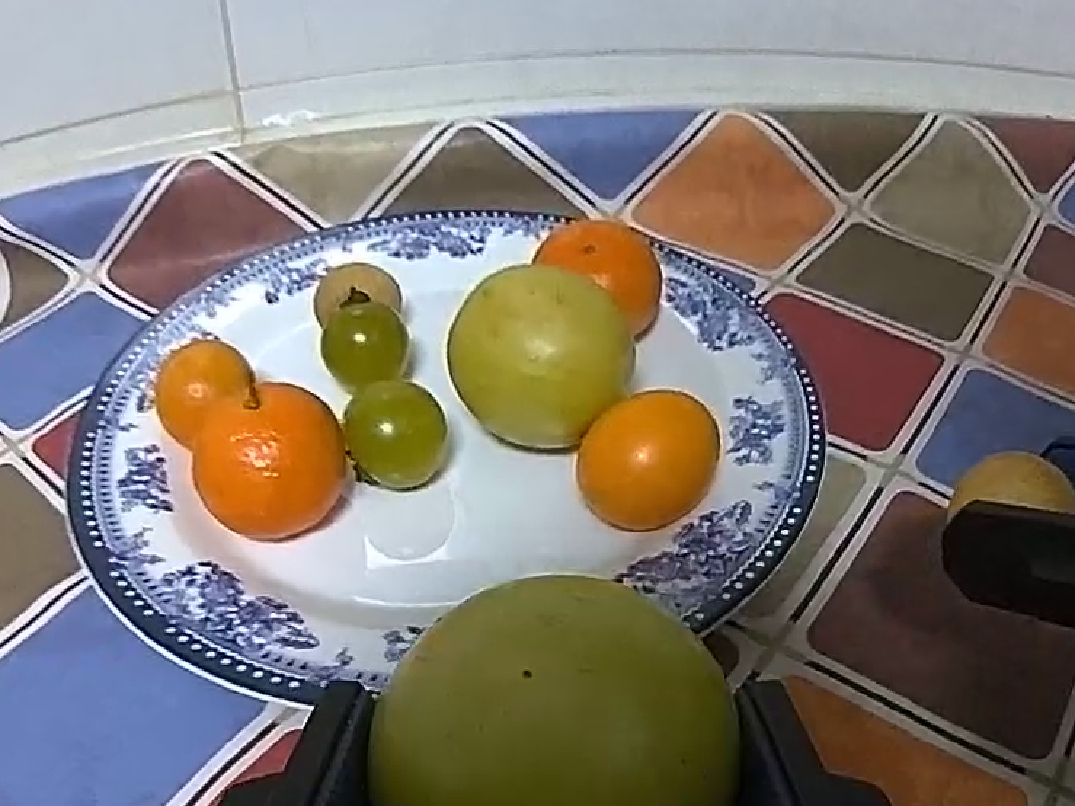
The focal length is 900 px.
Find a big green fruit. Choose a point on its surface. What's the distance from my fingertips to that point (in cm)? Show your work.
Where the fingertips would meet: pixel (549, 705), depth ≈ 13.1 cm
Big green fruit: pixel (541, 348), depth ≈ 22.6 cm
Forward = object depth − fingertip depth = 22.6 − 13.1 = 9.5 cm
Right of the fingertips ≈ -0.2 cm
Down from the fingertips ≈ -6.6 cm
Straight-line distance = √(forward² + right² + down²) = √(9.5² + (-0.2)² + (-6.6)²) = 11.6 cm
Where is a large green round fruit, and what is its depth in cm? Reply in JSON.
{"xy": [557, 735], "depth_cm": 9.5}
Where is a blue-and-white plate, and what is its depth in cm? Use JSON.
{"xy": [330, 604], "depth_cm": 20.7}
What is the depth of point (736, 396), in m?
0.26
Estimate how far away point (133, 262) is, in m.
0.33
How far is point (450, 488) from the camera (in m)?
0.24
